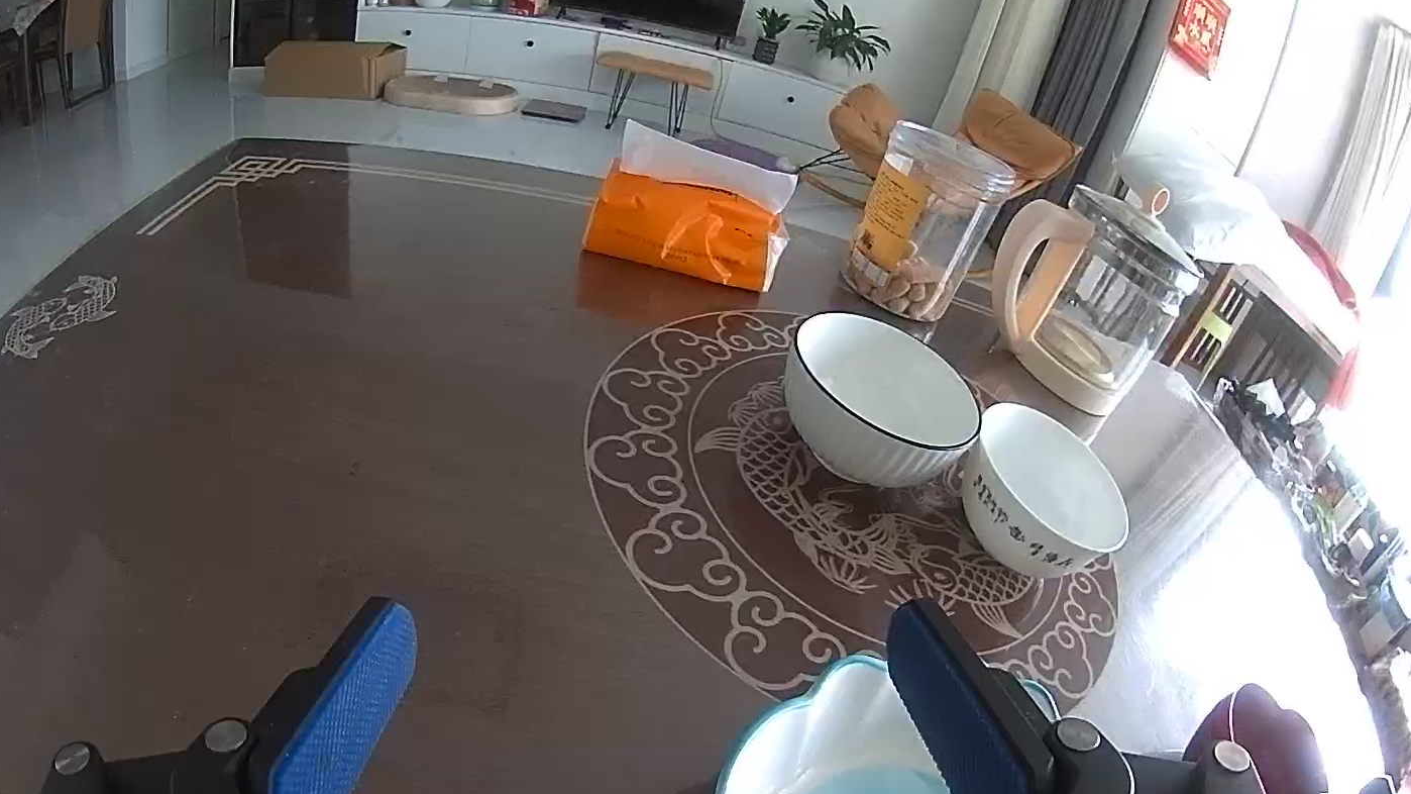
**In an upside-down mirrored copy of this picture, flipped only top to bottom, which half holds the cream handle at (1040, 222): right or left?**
Right

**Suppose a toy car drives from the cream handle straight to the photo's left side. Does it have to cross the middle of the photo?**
Yes

